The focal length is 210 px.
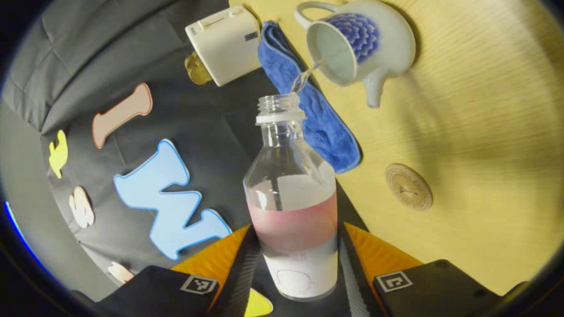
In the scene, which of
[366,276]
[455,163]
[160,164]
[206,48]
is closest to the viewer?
[366,276]

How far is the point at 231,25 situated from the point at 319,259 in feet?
1.715

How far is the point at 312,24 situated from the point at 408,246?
0.561 metres

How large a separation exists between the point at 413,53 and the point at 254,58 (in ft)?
1.640

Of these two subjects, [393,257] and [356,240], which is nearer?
[393,257]

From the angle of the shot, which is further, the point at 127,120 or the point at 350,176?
the point at 127,120

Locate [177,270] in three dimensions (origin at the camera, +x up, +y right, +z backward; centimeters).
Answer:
(-6.6, -5.3, -7.7)

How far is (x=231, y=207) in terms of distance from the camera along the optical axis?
569 millimetres

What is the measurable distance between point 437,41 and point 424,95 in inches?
2.65

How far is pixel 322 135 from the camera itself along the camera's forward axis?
1.415 ft

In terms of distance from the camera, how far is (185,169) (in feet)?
1.865

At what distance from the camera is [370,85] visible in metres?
0.139

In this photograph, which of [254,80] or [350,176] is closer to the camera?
[350,176]

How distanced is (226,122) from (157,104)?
0.942 ft

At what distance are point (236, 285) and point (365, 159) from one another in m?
0.347

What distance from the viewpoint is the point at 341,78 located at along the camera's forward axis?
0.150 meters

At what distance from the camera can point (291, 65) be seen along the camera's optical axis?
351 mm

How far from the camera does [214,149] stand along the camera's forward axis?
0.579 meters

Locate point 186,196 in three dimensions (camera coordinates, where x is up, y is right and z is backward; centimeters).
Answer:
(-14.0, -29.5, -56.4)

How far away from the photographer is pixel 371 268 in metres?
0.076

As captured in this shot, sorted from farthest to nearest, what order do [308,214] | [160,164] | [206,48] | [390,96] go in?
1. [160,164]
2. [206,48]
3. [390,96]
4. [308,214]

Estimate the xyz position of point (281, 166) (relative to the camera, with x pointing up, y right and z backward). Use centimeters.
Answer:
(-0.5, 0.0, -10.6)

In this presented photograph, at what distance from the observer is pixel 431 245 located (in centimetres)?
29.1
